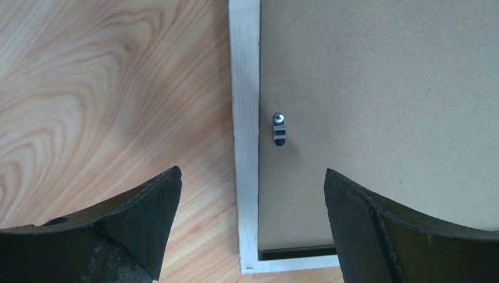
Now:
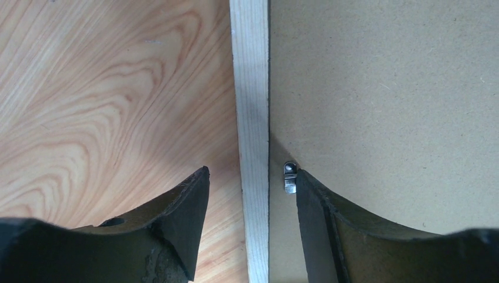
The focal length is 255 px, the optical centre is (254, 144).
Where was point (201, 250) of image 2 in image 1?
[192, 214]
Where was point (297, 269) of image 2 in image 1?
[285, 231]
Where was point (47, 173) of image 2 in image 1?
[41, 126]
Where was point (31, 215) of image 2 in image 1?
[20, 174]
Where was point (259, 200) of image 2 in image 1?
[249, 151]
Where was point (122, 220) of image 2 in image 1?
on the gripper
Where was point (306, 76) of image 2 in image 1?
[293, 29]
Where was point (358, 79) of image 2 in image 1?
[338, 33]
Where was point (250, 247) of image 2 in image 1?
[240, 203]
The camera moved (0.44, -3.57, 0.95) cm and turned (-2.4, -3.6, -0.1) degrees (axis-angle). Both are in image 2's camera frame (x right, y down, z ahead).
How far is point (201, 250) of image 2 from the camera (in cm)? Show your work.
In image 1: (192, 214)
Lens distortion: small
Corrected for the turn = (192, 214) rotated by (2.4, 3.6, 0.1) degrees = (209, 202)
Shift in y = 202 - 250 = -48 px
Pixels from centre = 202 - 144 = 58 px
Depth = (focal length · move down - pixels from centre · move ahead) / shift = (255 · (-3.57) - 58 · 0.95) / (-48) = (-910.35 - 55.1) / (-48) = -965.45 / (-48) = 20.1 cm
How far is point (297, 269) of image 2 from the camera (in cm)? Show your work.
In image 1: (285, 231)
Lens distortion: small
Corrected for the turn = (285, 231) rotated by (2.4, 3.6, 0.1) degrees = (301, 220)
Shift in y = 220 - 269 = -49 px
Pixels from centre = 220 - 144 = 76 px
Depth = (focal length · move down - pixels from centre · move ahead) / shift = (255 · (-3.57) - 76 · 0.95) / (-49) = (-910.35 - 72.2) / (-49) = -982.55 / (-49) = 20.1 cm
